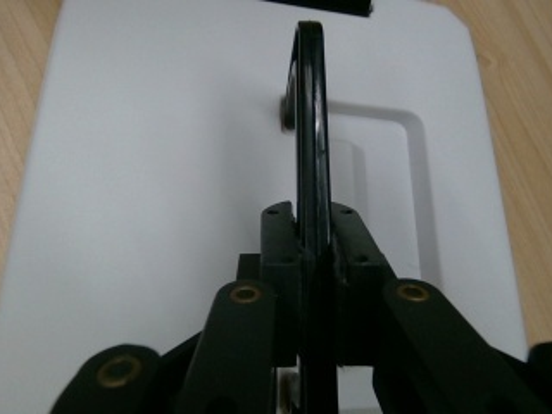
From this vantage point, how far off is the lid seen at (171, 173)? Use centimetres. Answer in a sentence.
The distance from the camera to the lid seen at (171, 173) is 15.9 centimetres.
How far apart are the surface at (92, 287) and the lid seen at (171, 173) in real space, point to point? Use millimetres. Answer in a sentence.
Measured in 3D, the distance from the surface at (92, 287) to the lid seen at (171, 173) is 55 millimetres.
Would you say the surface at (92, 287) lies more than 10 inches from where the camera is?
No
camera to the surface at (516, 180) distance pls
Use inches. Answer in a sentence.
The depth of the surface at (516, 180) is 7.7 inches.
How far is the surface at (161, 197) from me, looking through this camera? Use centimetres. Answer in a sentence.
Seen from the camera, the surface at (161, 197) lies at a depth of 15.6 centimetres.
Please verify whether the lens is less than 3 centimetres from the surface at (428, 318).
No
